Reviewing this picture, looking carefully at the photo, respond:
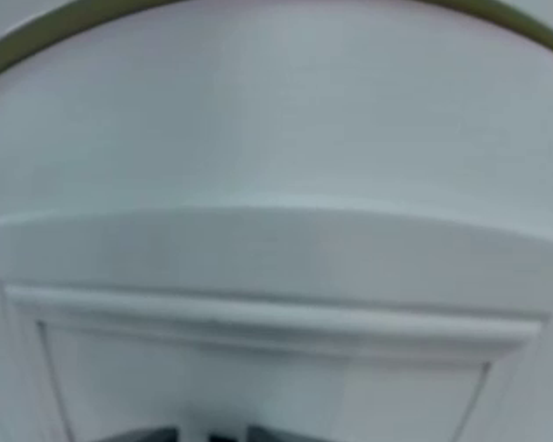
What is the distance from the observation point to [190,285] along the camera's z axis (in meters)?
0.09

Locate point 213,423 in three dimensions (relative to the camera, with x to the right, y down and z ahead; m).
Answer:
(-0.023, 0.084, 0.086)

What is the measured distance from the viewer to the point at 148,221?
0.09m

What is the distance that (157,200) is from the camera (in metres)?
0.10

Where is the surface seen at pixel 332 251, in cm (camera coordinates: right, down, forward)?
(2.0, 1.0, 9.6)

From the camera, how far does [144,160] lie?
0.323ft

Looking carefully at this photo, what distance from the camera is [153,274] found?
0.297 feet

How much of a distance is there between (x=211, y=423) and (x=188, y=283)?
6.3 cm

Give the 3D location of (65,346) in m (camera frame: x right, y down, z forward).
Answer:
(-0.095, 0.053, 0.085)

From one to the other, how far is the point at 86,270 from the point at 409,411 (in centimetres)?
15.3

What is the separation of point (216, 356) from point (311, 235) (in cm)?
5.9

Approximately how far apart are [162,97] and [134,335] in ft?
0.32

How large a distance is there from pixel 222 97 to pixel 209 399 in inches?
4.72

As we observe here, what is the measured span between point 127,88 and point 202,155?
0.05 m

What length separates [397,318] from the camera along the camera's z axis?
0.301 feet

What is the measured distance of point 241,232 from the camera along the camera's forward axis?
0.10 metres

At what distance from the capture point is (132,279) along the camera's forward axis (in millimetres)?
90

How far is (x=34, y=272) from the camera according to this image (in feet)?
0.29
